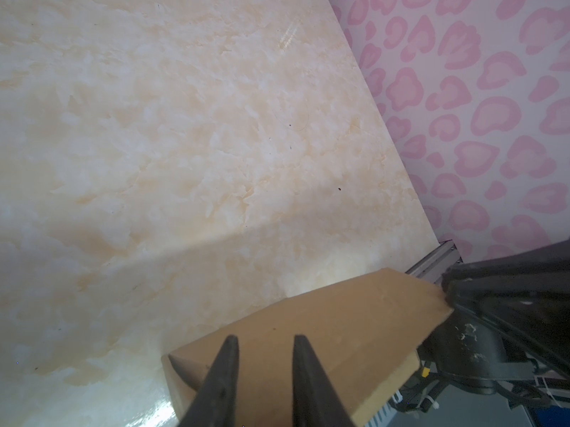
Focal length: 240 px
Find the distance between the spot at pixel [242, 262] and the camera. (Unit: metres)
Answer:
0.291 m
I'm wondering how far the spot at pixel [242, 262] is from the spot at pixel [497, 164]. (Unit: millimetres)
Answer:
554 mm
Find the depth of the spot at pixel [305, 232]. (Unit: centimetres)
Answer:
36.2 cm
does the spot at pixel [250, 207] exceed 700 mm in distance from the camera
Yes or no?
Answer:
No
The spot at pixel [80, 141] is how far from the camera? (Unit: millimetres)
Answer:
230 mm
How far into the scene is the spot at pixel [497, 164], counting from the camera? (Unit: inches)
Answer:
20.5 in
